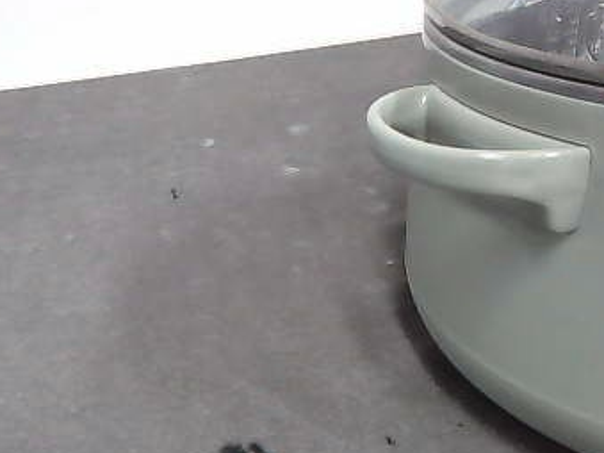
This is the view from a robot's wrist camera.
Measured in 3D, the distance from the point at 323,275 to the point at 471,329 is 5 inches.
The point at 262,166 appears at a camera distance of 21 inches.
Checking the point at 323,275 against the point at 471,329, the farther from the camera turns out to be the point at 323,275.
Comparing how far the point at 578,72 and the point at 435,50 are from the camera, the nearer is the point at 578,72.
